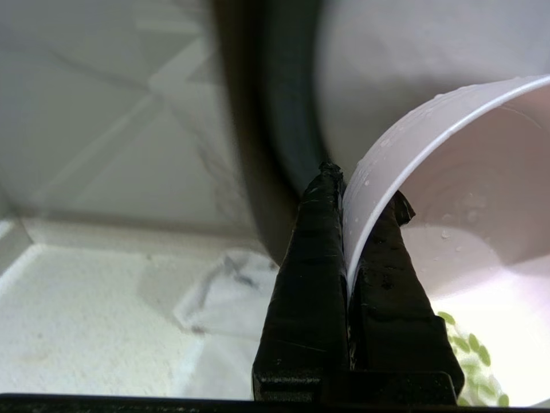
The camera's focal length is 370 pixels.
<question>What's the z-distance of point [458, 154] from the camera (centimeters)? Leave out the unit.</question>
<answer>15.6</answer>
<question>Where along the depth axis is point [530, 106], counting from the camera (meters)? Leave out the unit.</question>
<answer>0.137</answer>
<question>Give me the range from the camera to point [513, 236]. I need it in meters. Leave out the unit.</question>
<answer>0.162</answer>
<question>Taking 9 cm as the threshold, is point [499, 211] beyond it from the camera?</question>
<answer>yes</answer>
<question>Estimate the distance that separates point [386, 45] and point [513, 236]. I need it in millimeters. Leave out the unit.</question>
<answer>182</answer>
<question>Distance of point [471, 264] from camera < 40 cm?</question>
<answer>yes</answer>
